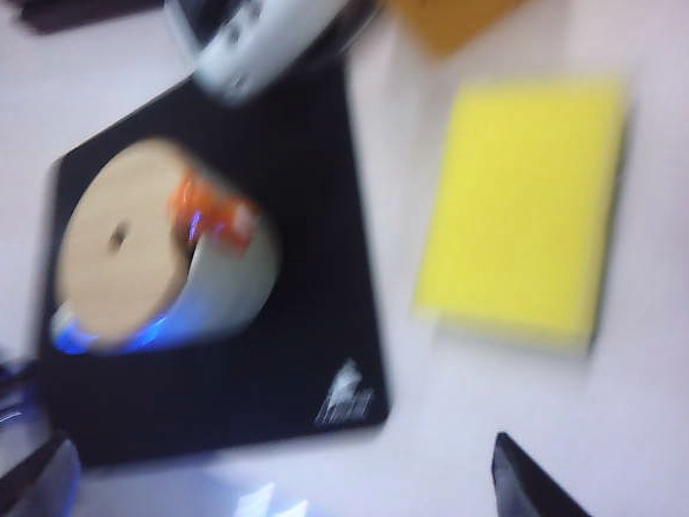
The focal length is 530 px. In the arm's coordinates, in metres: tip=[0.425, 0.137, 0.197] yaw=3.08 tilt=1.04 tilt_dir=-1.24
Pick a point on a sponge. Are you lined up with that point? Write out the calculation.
Sponge: pixel (511, 269)
Where the gripper would land if it went straight down: (529, 447)
Offset right in the picture ~ 0.011 m (as if seen from straight overhead; perspective puts the point's pixel left of the landing spot)
Offset up in the picture ~ 0.066 m
Picture right, in the arm's axes = (cos(yaw), sin(yaw)) = (cos(3.08), sin(3.08)) = (-0.998, 0.062)
Picture up, in the arm's axes = (-sin(yaw), cos(yaw)) = (-0.062, -0.998)
Move = offset right * picture right + offset up * picture up = 0.011 * (-0.998, 0.062) + 0.066 * (-0.062, -0.998) = (-0.015, -0.065) m
New position = tip + move = (0.425, 0.137) + (-0.015, -0.065) = (0.410, 0.072) m
Distance to move = sqrt((-0.015)**2 + (-0.065)**2) = 0.067 m
Lined up (within 0.02 m)? 0.067 >= 0.02, so no
